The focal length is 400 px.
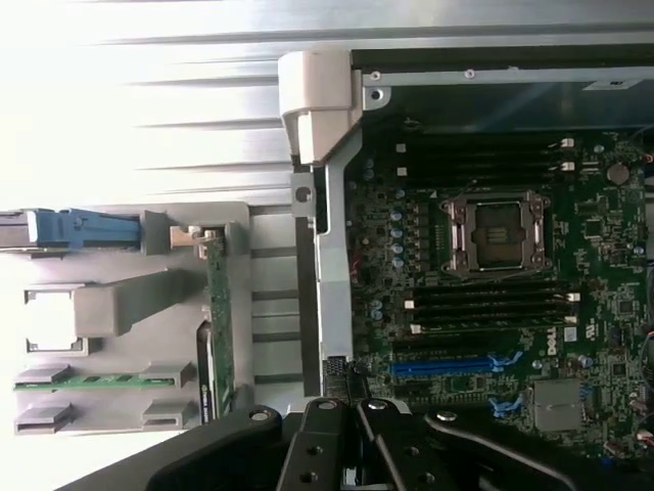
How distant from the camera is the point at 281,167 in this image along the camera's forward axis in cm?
37.5

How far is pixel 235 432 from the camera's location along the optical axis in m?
0.092

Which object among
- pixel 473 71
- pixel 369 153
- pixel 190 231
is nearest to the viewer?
pixel 473 71

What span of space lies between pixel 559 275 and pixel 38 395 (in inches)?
19.41

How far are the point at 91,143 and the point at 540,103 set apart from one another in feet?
1.250

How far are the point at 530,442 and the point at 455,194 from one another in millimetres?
295

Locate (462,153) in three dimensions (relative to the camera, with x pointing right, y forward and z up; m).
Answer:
(0.122, 0.359, 0.086)

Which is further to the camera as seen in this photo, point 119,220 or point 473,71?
point 119,220

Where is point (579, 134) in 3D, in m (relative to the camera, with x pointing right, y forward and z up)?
(0.231, 0.363, 0.105)

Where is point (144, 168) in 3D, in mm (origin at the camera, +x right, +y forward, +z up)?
(-169, 372, 76)

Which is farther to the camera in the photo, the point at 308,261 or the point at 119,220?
the point at 308,261

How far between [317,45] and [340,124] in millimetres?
206

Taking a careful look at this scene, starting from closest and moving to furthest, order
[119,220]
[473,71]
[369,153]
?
[473,71] → [119,220] → [369,153]

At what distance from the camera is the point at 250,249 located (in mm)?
377

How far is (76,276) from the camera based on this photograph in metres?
0.364

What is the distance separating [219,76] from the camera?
371mm

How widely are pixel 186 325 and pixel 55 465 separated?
18.4 centimetres

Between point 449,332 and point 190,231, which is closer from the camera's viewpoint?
point 190,231

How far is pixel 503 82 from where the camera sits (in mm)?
212

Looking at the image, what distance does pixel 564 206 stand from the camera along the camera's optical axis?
14.36 inches

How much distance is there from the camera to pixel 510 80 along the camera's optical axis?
0.212m

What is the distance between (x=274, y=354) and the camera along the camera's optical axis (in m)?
0.380

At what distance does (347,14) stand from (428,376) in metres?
0.343
